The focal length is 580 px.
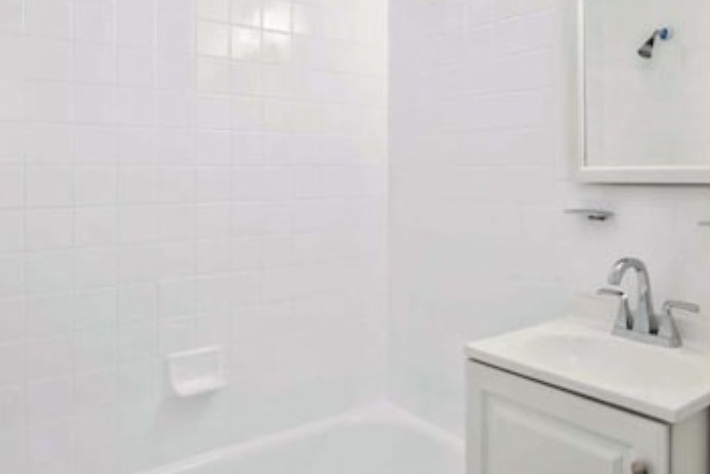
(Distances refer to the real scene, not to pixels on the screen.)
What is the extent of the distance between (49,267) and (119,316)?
0.26m

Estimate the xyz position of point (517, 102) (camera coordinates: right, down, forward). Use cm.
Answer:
(55, -45, 186)

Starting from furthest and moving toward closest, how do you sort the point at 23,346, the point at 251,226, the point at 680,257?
the point at 251,226
the point at 23,346
the point at 680,257

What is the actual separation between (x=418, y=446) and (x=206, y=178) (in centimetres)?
127

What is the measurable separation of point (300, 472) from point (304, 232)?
88 centimetres

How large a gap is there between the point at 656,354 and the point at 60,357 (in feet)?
5.58

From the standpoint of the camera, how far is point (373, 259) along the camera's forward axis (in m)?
2.42

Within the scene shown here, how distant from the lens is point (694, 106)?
144cm

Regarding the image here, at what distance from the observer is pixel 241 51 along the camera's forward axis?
2025 mm

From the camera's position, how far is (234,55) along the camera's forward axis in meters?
2.01

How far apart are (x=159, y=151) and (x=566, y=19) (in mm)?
1363

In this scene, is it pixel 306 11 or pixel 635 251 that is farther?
pixel 306 11

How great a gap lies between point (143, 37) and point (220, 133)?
391 mm

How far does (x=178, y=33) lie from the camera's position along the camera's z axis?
191 cm

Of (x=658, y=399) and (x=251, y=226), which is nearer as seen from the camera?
(x=658, y=399)

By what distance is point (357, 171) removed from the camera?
234 centimetres

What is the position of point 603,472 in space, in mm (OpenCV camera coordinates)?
(515, 481, 1212)

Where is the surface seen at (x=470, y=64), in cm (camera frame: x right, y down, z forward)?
(42, -63, 201)

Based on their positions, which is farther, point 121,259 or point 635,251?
point 121,259

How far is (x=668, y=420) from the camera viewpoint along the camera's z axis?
109 centimetres

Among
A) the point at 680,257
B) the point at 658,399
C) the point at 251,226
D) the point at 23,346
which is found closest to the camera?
the point at 658,399

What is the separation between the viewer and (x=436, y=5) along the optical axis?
83.1 inches

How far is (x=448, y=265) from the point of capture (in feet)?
7.16
